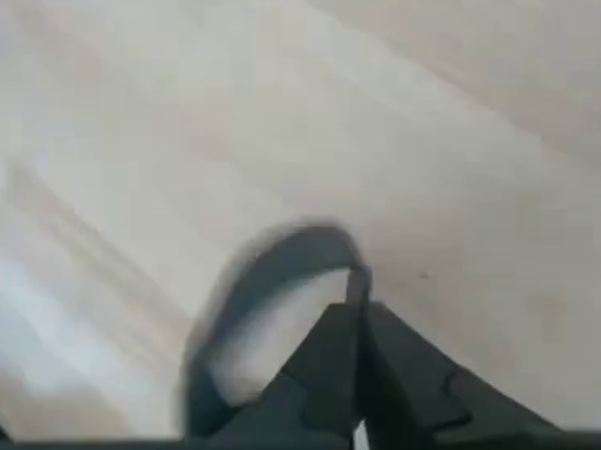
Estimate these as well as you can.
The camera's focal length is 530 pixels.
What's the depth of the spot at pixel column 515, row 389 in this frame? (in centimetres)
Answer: ~11.8 centimeters
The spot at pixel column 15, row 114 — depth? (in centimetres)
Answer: ~18.0 centimeters
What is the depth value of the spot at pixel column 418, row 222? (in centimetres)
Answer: ~12.6 centimeters
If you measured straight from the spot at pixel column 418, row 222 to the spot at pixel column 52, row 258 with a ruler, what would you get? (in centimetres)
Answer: ~12.3 centimeters
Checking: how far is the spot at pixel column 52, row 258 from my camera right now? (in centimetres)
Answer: ~17.7 centimeters
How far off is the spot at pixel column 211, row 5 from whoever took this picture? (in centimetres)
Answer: ~14.7 centimeters
